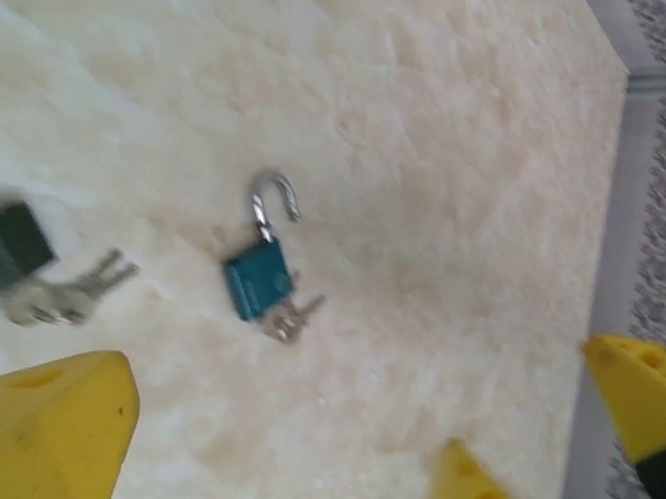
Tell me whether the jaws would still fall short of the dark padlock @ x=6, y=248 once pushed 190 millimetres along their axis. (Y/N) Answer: N.
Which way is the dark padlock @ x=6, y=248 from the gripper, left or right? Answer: left
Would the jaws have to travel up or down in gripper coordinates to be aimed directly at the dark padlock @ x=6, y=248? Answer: Down.
